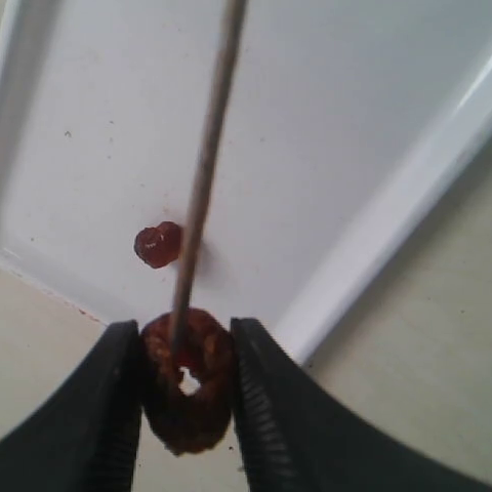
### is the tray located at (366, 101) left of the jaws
no

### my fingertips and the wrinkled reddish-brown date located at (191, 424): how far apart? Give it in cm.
The wrinkled reddish-brown date located at (191, 424) is 2.0 centimetres away.

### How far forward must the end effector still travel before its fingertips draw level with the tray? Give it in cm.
10.1 centimetres along the approach axis.

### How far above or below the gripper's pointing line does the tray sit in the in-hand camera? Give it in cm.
Estimate: 4.7 centimetres up.

